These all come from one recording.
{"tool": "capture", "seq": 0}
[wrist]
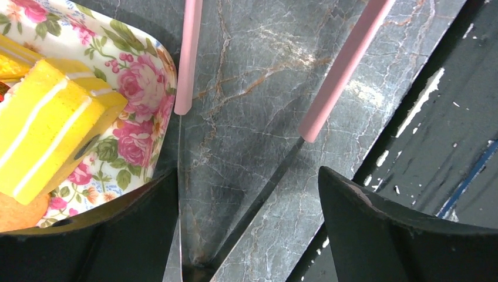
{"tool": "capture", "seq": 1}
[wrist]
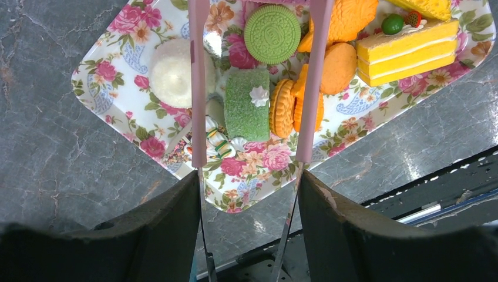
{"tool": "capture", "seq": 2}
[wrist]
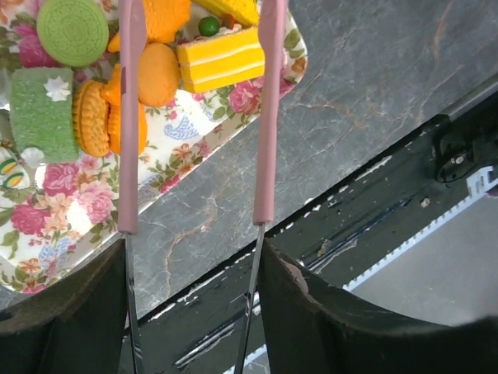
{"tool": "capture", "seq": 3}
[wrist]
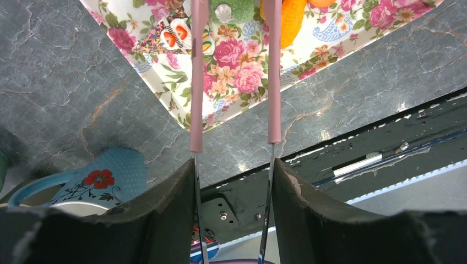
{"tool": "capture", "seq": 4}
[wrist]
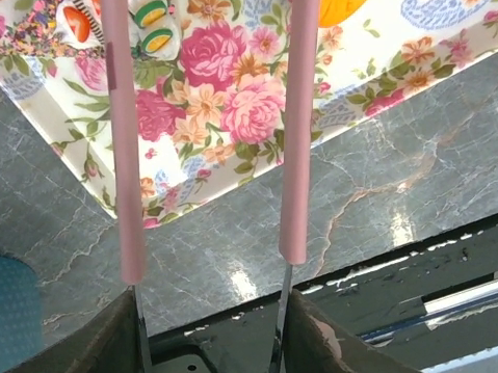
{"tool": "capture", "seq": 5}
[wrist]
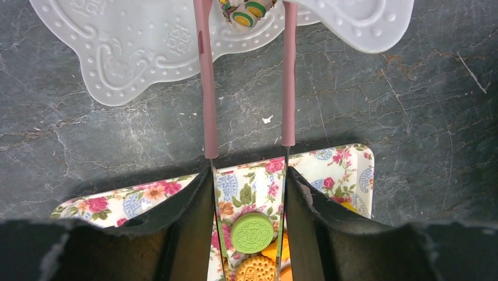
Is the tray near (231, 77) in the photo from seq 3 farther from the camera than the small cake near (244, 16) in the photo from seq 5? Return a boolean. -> True
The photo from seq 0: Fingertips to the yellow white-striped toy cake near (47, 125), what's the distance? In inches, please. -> 3.9 in.
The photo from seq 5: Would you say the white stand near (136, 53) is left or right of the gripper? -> Left.
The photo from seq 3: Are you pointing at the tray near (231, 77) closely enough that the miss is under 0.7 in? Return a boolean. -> False
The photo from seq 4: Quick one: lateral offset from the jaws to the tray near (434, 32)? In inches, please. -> 4.1 in to the right.
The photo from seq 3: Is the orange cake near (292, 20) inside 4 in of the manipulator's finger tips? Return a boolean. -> False
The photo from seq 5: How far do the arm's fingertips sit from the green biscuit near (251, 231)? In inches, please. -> 5.0 in.
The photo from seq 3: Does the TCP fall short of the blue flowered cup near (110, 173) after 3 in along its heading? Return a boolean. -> False
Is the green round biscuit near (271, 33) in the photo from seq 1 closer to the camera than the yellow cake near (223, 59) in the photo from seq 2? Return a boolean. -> True
